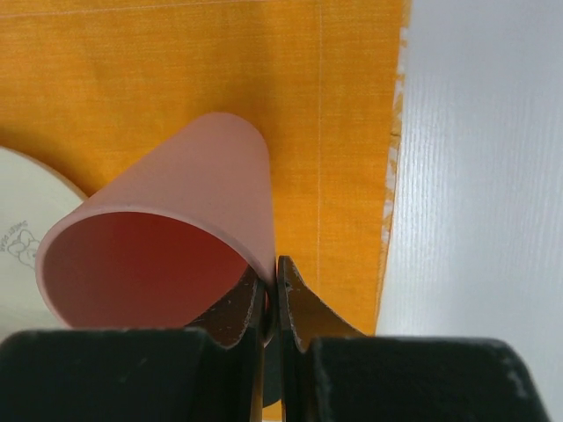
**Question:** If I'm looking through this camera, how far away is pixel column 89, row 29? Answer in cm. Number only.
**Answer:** 21.9

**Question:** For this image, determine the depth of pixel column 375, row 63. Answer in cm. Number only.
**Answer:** 21.1

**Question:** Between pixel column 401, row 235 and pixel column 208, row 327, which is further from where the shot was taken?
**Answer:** pixel column 401, row 235

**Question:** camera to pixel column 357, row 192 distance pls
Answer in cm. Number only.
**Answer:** 24.3

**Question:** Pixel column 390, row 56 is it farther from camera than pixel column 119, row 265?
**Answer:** Yes

